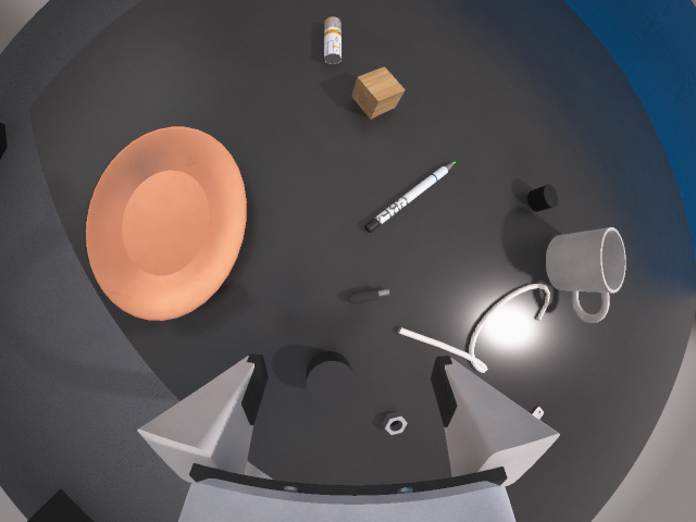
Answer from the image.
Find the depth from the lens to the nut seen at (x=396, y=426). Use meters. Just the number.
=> 0.232
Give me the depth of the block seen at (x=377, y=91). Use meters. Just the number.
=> 0.212
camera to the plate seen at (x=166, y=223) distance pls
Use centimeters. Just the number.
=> 20.7
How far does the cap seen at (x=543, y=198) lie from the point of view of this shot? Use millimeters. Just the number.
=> 243
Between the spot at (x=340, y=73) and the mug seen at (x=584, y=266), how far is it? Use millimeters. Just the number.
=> 320
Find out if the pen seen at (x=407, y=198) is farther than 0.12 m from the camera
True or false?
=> True
